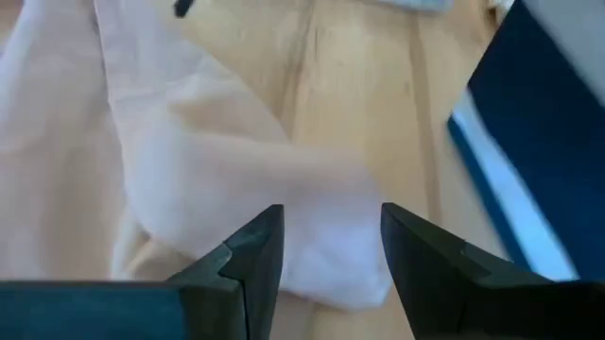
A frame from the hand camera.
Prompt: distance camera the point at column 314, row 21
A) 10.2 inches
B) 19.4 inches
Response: A)

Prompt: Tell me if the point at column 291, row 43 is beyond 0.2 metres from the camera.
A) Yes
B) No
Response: A)

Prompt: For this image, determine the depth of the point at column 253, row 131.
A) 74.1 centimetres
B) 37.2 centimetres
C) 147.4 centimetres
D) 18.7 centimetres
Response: D)

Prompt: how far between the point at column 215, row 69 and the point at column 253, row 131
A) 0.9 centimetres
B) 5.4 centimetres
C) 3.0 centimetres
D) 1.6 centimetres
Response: B)

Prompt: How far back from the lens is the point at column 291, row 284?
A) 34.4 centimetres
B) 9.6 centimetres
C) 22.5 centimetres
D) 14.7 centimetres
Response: D)

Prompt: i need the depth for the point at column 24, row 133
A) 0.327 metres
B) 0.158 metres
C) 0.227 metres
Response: B)

